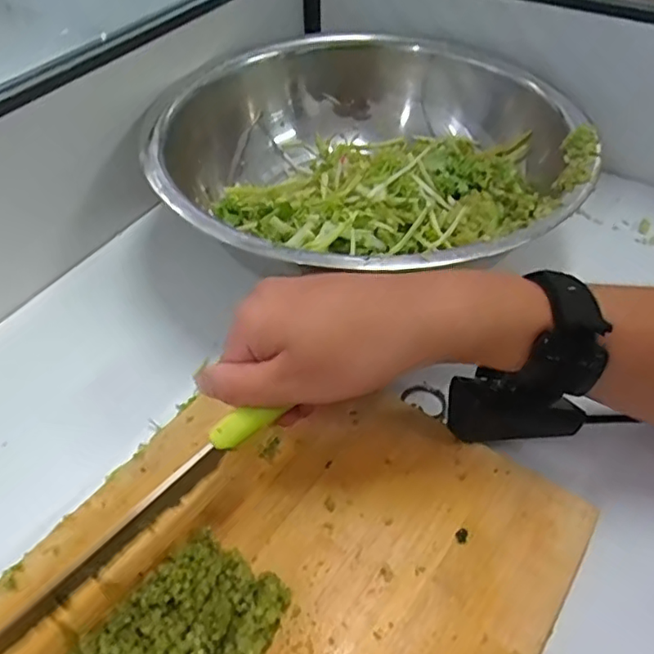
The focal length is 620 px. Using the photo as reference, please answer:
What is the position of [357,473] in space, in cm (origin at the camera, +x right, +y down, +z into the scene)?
(1.7, 8.0, 33.4)

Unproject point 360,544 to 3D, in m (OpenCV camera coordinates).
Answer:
(0.017, 0.107, 0.305)

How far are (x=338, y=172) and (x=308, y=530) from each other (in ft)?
0.972

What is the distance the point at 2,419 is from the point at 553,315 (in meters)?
0.352

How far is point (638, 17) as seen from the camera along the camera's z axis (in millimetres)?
470

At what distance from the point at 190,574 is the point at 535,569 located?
16.5cm

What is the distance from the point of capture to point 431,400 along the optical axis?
15.30 inches

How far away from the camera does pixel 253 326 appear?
0.979 ft

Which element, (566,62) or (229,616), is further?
(566,62)

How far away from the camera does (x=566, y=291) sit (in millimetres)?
293

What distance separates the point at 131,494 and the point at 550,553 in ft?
0.709

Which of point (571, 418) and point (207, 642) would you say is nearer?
point (207, 642)

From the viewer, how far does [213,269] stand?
17.19 inches

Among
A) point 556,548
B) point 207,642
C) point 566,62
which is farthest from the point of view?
point 566,62

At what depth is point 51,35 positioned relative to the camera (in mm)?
658

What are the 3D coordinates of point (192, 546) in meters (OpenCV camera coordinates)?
(-0.065, 0.106, 0.298)

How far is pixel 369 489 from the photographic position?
1.072 feet

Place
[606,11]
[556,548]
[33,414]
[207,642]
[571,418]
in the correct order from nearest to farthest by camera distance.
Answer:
1. [207,642]
2. [556,548]
3. [571,418]
4. [33,414]
5. [606,11]

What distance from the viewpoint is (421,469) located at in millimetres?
335

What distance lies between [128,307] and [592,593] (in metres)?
0.343

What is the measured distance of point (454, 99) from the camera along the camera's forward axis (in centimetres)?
54.2

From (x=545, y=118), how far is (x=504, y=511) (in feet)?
1.049

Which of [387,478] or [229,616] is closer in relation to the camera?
[229,616]
